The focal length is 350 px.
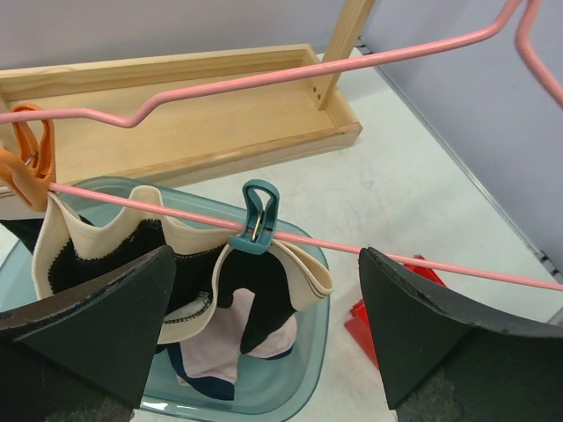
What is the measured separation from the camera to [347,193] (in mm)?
620

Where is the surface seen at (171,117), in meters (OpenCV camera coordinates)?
(-0.190, -0.170, 0.602)

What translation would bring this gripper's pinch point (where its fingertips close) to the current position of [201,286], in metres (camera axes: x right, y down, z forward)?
(-0.043, 0.027, 0.064)

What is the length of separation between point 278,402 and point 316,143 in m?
0.410

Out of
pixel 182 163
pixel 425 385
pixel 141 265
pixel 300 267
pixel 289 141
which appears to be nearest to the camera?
pixel 425 385

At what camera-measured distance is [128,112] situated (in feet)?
1.920

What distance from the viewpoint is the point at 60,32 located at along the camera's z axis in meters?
0.513

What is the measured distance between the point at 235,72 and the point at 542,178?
0.631 m

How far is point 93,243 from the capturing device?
0.192 meters

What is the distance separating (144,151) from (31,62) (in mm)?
215

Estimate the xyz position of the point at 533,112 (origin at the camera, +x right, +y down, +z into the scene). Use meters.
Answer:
(0.469, -0.190, 0.631)

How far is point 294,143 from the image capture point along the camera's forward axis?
22.91 inches

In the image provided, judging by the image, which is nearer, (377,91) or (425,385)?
(425,385)

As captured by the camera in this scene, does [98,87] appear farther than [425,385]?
Yes

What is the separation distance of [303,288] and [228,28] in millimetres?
625

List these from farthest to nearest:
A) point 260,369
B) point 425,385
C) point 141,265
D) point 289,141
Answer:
point 289,141, point 260,369, point 141,265, point 425,385

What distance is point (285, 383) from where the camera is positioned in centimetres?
43.6

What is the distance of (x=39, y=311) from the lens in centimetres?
7.9

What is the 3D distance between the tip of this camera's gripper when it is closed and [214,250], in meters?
0.060

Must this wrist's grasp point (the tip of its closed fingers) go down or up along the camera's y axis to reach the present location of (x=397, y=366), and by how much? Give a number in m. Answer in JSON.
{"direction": "down", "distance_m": 0.029}

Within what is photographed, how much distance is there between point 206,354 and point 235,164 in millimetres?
298

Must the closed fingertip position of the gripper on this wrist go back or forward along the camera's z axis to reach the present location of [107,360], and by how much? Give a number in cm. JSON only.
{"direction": "back", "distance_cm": 5.6}

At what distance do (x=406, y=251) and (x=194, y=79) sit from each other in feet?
1.641

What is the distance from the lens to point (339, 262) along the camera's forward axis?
0.552 m

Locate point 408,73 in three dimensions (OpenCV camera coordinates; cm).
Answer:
(30.9, -34.0, 82.4)

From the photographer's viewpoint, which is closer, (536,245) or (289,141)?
(289,141)

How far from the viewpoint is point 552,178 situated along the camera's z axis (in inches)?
25.30
